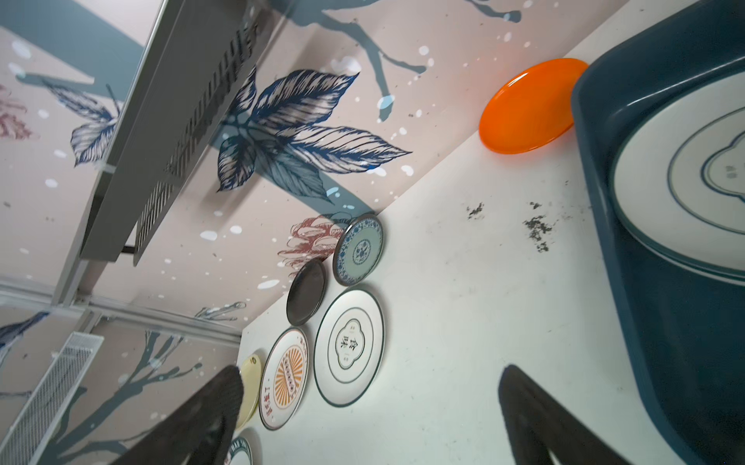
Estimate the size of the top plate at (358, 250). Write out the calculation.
Actual span ≈ 15.0 cm
Edges: (341, 284), (375, 216)
Span in the image = √((375 − 341)² + (284 − 216)²) = 76 px
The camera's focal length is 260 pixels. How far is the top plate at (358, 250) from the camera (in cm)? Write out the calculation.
Depth = focal length × actual span ÷ span in the image = 260 × 15.0 ÷ 76 = 51.3 cm
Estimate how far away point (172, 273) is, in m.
0.645
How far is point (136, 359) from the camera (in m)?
0.665
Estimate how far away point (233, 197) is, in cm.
52.3
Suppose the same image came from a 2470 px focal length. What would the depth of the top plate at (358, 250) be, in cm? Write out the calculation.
Depth = focal length × actual span ÷ span in the image = 2470 × 15.0 ÷ 76 = 487.5 cm
